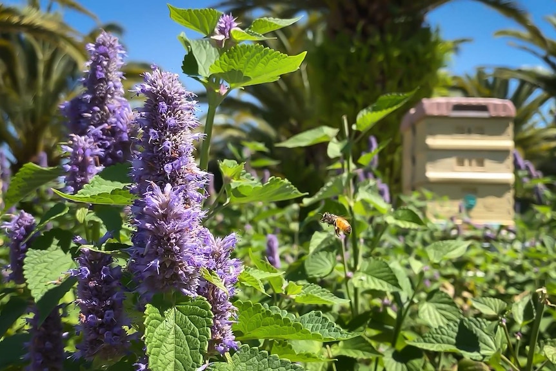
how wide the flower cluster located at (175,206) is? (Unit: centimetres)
Just about 3.0 centimetres.
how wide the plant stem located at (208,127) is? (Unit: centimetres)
Just about 0.3 centimetres.
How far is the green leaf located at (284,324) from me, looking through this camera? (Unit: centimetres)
Roughly 33.3 centimetres.
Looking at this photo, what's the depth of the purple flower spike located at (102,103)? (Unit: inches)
Around 16.5 inches.
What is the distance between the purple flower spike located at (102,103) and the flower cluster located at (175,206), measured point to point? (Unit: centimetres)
Close to 13.1 centimetres.
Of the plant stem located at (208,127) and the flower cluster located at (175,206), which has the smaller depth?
The flower cluster is nearer.
